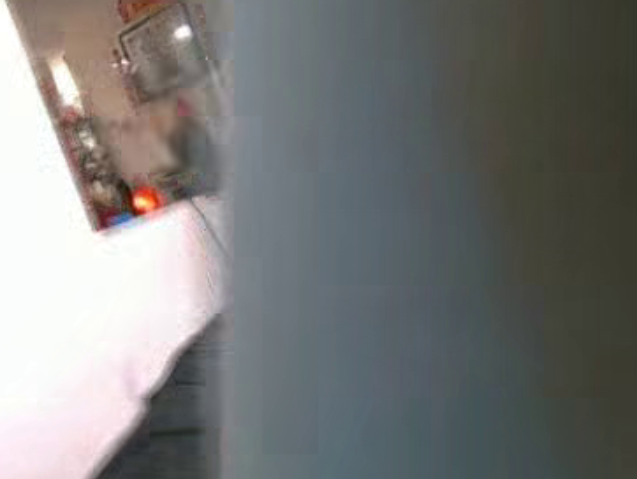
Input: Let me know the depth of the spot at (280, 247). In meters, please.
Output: 0.052 m
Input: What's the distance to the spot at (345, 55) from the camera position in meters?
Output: 0.048 m
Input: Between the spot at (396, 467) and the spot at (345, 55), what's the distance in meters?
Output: 0.032 m
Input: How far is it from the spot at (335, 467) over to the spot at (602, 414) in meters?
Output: 0.021 m
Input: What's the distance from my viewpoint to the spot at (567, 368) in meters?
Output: 0.053 m
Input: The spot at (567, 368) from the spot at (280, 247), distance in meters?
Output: 0.024 m
